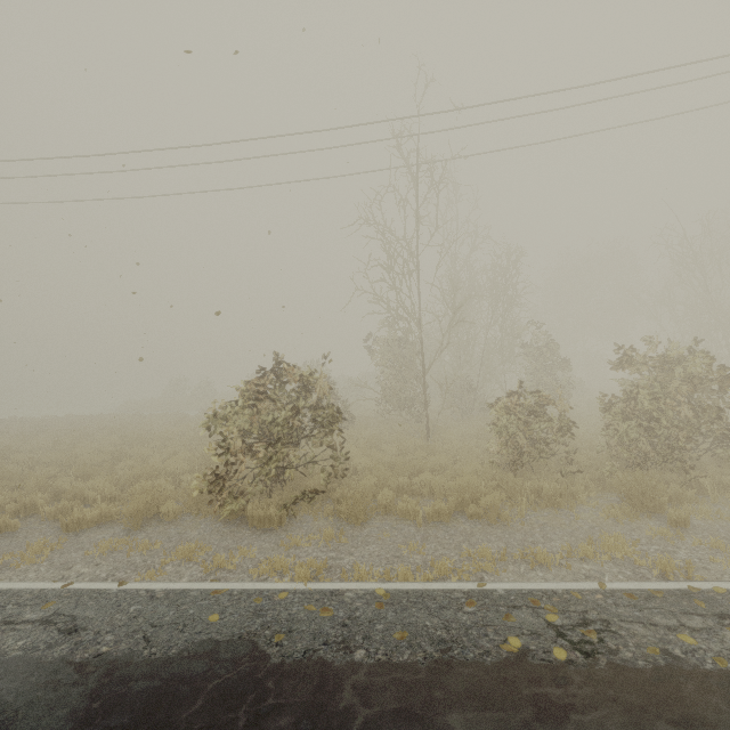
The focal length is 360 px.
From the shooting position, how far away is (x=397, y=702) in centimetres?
296

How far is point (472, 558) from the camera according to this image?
18.1ft

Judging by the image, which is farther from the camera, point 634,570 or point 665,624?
point 634,570

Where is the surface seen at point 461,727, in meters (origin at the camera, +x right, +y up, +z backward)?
(0.72, -2.70, -2.72)

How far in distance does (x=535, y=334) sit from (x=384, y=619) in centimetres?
1626

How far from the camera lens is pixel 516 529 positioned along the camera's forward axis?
21.0ft

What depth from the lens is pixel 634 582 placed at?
4535mm

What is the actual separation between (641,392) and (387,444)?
7.73 meters

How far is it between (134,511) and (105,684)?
164 inches

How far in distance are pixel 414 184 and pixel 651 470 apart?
36.0ft

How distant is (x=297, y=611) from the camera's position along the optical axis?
418 cm

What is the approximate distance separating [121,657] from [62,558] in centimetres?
366

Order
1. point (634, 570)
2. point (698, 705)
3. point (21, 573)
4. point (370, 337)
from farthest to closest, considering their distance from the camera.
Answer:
1. point (370, 337)
2. point (21, 573)
3. point (634, 570)
4. point (698, 705)

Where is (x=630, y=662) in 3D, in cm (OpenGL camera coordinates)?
(237, -266, -327)

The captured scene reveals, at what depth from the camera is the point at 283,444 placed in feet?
23.3

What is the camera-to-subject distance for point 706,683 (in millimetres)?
3012

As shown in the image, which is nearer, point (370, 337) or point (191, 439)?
point (191, 439)

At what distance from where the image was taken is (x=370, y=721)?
280cm

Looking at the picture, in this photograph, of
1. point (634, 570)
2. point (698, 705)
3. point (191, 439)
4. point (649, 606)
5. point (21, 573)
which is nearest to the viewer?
point (698, 705)

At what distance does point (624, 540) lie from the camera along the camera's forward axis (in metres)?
5.80

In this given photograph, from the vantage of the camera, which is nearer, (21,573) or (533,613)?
(533,613)

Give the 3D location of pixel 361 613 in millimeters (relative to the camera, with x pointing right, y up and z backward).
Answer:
(-45, -2798, -4117)

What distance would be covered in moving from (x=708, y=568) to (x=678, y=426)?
417 centimetres
